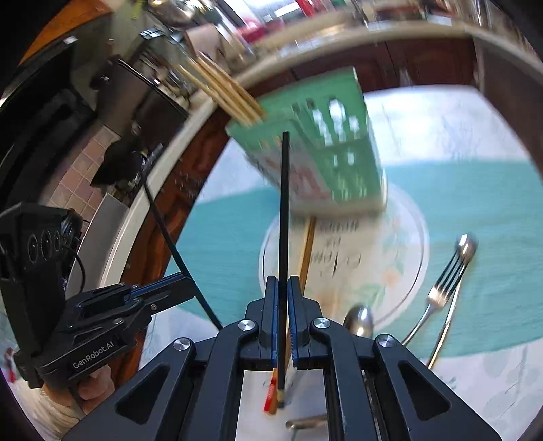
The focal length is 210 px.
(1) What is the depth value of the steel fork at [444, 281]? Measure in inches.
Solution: 6 inches.
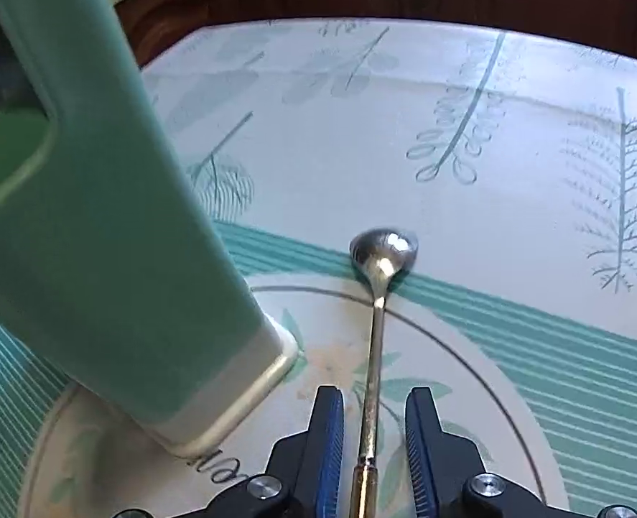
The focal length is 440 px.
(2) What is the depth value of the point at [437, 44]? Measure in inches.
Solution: 14 inches.
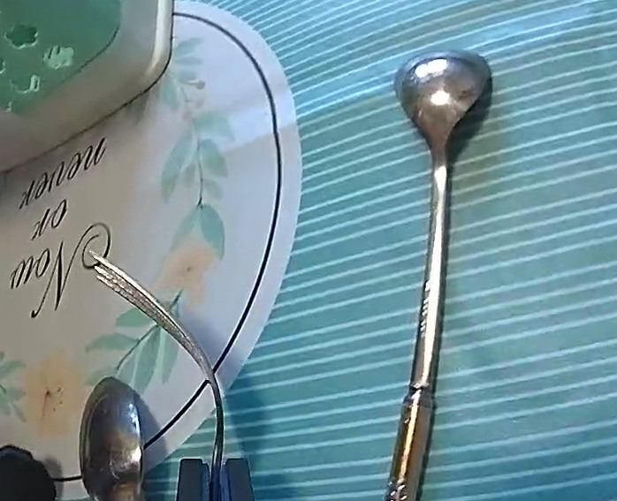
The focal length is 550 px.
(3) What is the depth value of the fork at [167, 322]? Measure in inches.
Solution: 6 inches.
